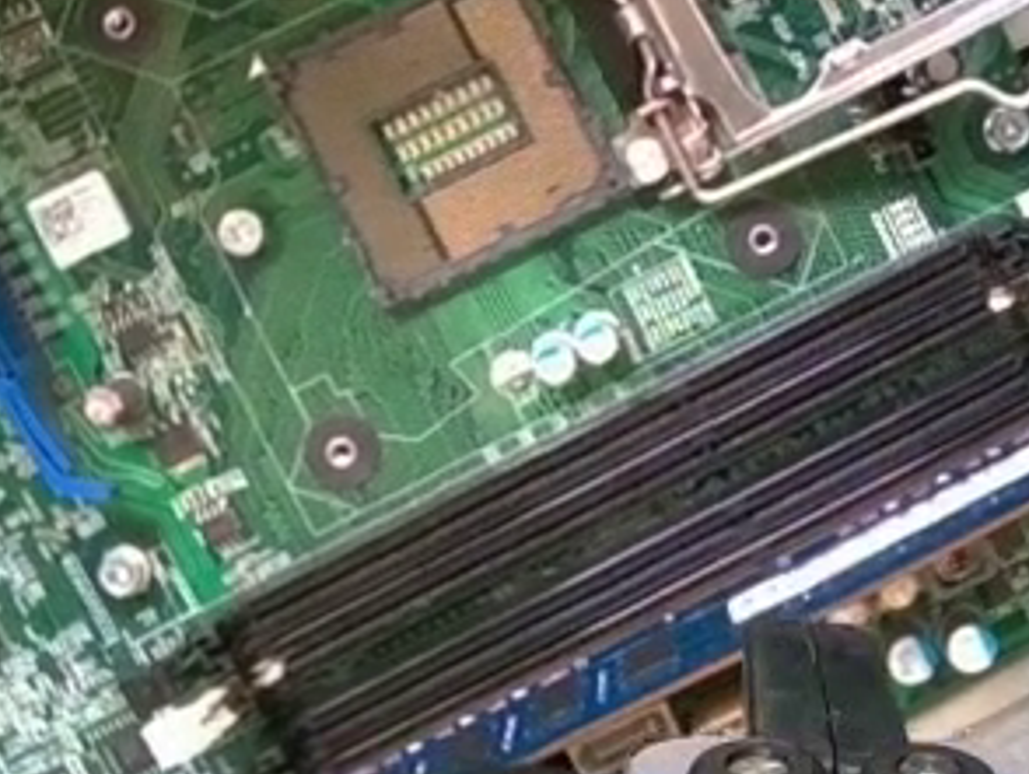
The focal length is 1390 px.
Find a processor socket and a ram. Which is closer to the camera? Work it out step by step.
Processor socket: at (456, 127), depth ≈ 21.5 cm
Ram: at (943, 527), depth ≈ 19.4 cm
Comparison: 19.4 < 21.5
Closer to the camera: ram
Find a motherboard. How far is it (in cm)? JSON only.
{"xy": [124, 439], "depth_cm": 21.5}
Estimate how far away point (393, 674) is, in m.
0.214
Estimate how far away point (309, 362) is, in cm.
21.7
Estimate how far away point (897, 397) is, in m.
0.219
